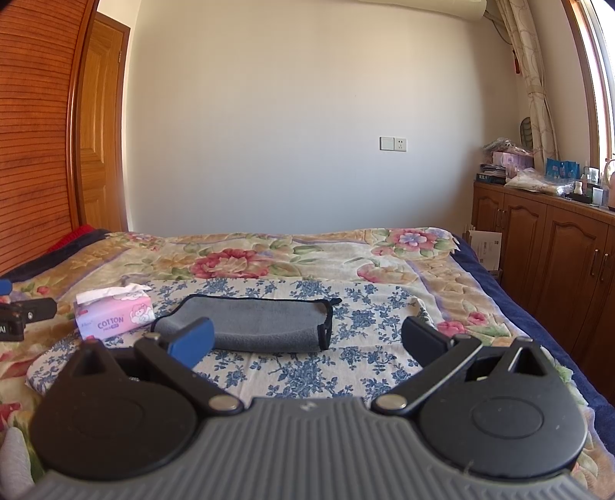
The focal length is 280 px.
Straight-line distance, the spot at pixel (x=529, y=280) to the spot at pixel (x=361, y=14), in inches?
The real-world distance between the spot at pixel (x=529, y=280) and the spot at pixel (x=361, y=14) is approximately 74.7 in.
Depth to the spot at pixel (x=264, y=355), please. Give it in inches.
The spot at pixel (x=264, y=355) appears at a camera distance of 15.9 in.
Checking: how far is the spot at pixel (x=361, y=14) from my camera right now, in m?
Looking through the camera, the spot at pixel (x=361, y=14) is about 1.382 m away.
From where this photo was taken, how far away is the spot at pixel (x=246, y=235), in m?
Along the camera's viewing axis, the spot at pixel (x=246, y=235) is 1.110 m out.
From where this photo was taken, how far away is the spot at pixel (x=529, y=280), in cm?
The distance between the lens and the spot at pixel (x=529, y=280) is 107.8 cm.
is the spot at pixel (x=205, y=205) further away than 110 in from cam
no
